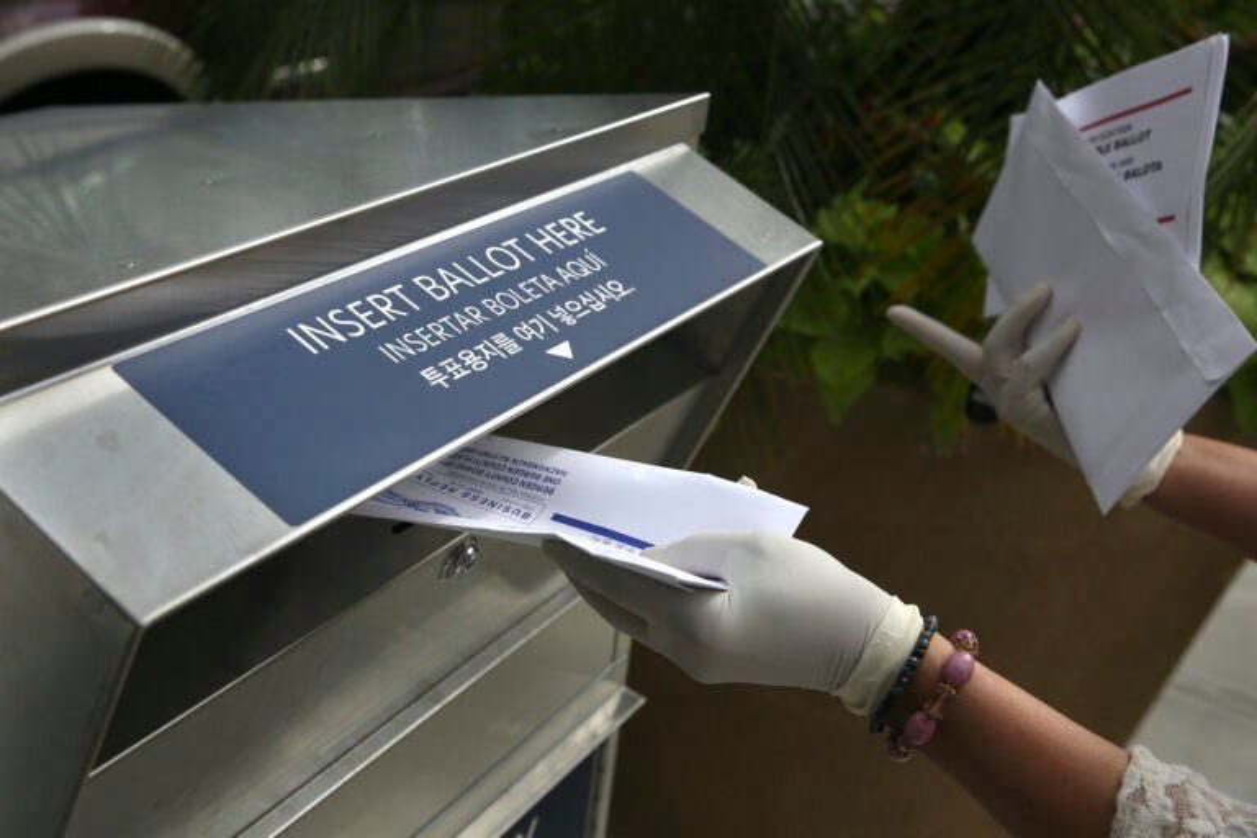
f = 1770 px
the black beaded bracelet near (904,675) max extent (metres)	0.060
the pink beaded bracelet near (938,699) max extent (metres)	0.069
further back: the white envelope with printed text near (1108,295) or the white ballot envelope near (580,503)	white envelope with printed text
